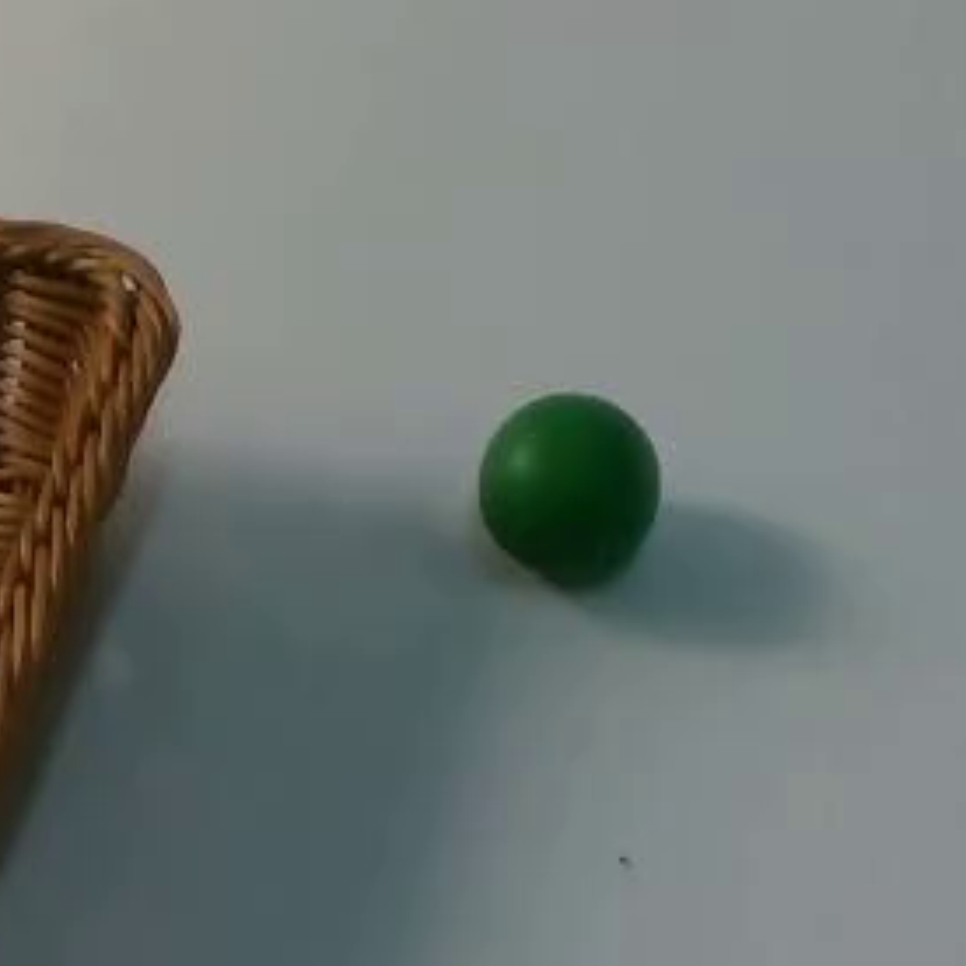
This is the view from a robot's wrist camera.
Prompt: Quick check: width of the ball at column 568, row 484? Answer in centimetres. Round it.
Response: 4

